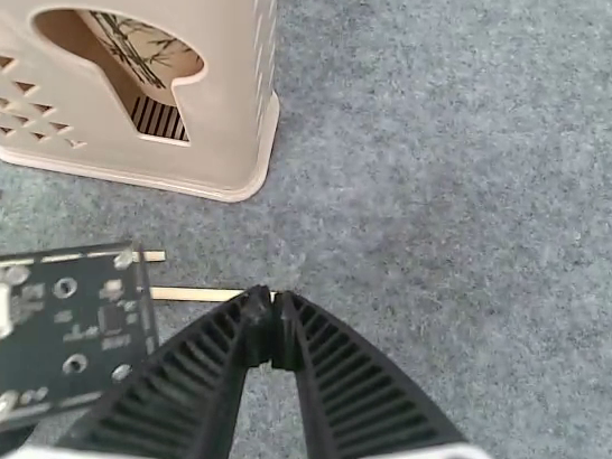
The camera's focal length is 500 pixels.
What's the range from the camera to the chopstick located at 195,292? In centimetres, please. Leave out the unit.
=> 24.5
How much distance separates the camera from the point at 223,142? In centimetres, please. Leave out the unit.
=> 20.3
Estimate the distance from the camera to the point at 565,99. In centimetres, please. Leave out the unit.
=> 29.1
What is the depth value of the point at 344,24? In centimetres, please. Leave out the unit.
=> 29.7
